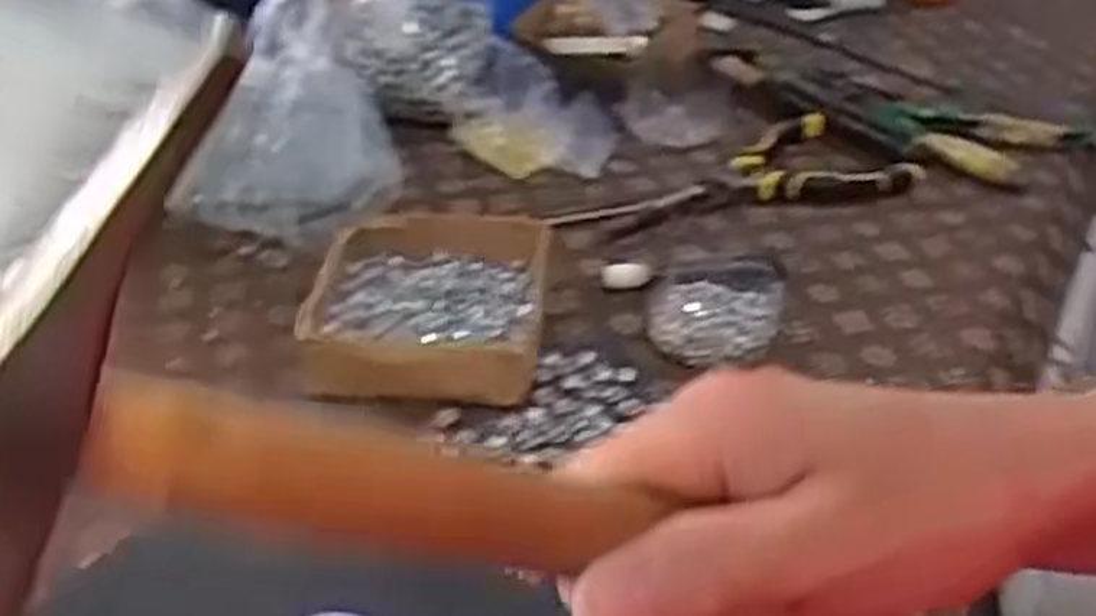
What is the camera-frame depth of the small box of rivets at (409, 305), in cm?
67.6
